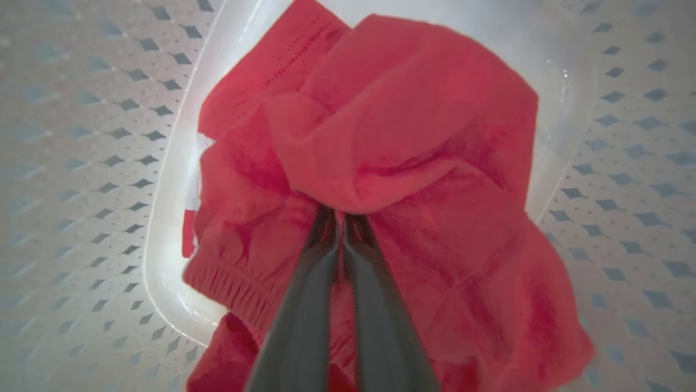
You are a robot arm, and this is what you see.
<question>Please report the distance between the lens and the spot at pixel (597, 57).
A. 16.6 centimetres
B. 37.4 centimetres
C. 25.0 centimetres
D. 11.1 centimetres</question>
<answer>D.</answer>
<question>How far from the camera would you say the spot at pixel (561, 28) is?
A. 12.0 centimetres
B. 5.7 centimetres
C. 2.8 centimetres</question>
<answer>A.</answer>
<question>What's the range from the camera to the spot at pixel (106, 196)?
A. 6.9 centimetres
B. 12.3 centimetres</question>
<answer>B.</answer>
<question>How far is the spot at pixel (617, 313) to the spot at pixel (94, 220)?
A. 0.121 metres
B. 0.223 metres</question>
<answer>B.</answer>
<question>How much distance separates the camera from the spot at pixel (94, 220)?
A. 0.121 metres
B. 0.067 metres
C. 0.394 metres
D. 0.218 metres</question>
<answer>A.</answer>
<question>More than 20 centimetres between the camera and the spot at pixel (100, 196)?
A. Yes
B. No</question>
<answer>B.</answer>
